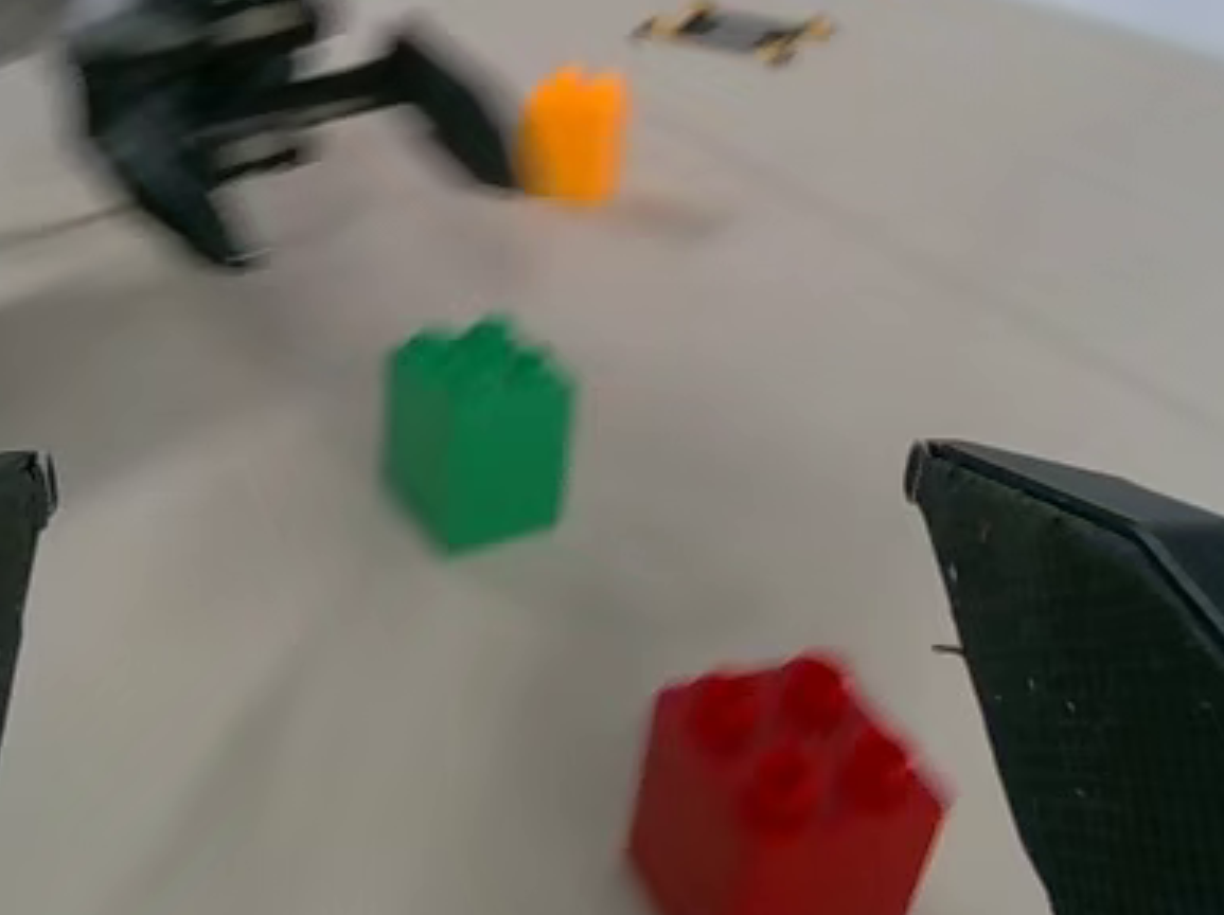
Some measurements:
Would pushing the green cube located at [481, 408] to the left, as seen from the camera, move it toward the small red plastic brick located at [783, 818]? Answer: no
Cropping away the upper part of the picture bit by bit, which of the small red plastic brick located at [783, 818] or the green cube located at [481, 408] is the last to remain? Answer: the small red plastic brick
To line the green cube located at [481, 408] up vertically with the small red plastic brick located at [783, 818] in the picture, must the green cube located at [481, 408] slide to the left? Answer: no
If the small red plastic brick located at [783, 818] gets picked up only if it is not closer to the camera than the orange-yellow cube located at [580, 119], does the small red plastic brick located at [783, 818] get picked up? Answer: no
